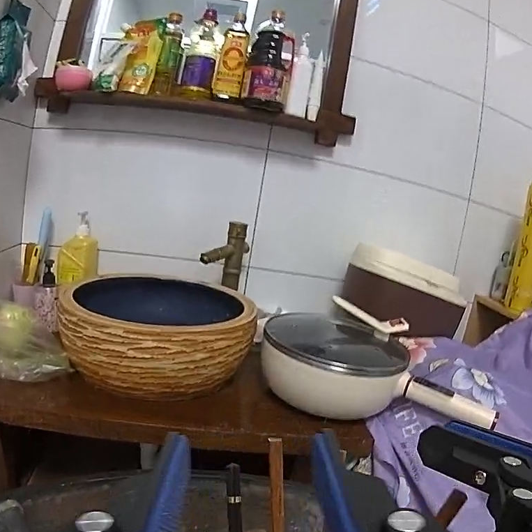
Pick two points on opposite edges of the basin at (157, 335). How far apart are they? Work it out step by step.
Real size ≈ 35.4 cm
Edge pixels: (57, 332), (252, 344)
Apparent size = √((252 - 57)² + (344 - 332)²) = 195 px
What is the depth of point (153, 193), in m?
0.989
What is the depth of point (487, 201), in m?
1.098
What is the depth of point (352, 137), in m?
1.002
